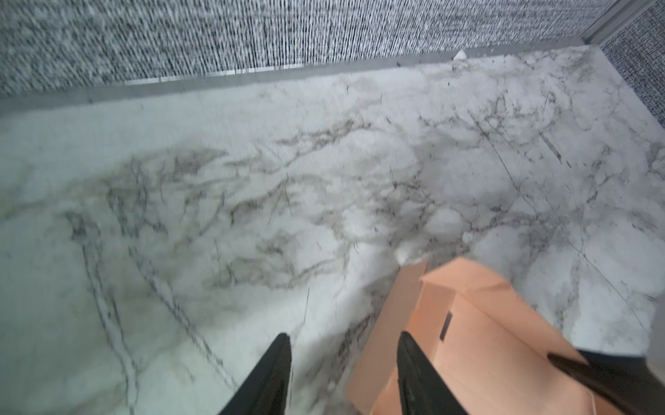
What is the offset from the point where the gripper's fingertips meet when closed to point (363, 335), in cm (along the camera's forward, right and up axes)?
(8.2, 1.7, -3.6)

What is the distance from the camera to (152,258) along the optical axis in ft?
0.522

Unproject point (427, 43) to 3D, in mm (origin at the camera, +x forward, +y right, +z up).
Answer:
(324, 119, 221)

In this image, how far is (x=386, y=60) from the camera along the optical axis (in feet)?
0.984

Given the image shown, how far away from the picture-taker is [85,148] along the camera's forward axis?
0.563ft

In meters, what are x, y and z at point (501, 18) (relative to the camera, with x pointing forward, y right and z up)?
(0.343, 0.234, 0.270)

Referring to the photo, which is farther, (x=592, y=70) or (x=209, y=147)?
(x=592, y=70)

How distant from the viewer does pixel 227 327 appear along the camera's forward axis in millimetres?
156

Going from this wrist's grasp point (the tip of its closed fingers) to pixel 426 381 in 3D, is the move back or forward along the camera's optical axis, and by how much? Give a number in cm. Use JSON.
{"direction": "back", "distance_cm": 2.6}

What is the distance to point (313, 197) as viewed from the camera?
202 millimetres

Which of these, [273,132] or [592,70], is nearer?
[273,132]

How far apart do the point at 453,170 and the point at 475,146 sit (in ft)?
0.162

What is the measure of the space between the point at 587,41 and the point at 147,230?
782 millimetres

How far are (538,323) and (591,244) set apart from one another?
19.7cm

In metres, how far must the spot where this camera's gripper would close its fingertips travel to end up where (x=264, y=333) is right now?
0.090

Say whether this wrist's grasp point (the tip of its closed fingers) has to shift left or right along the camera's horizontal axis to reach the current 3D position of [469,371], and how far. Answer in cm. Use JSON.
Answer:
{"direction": "right", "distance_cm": 9.2}

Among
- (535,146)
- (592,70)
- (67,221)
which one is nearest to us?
(67,221)

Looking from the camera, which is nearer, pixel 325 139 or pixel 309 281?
pixel 309 281

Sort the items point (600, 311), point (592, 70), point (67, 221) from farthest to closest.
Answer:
point (592, 70) → point (600, 311) → point (67, 221)

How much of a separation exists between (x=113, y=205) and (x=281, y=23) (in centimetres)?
21.0

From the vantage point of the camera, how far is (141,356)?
0.141 m

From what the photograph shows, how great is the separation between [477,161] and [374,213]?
0.145 m

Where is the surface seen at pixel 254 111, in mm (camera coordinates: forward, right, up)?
(215, -82, 88)

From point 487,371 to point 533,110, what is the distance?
0.324m

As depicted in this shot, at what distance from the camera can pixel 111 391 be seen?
0.133 meters

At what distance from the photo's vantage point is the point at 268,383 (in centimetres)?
6.8

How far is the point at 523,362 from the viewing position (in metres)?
0.179
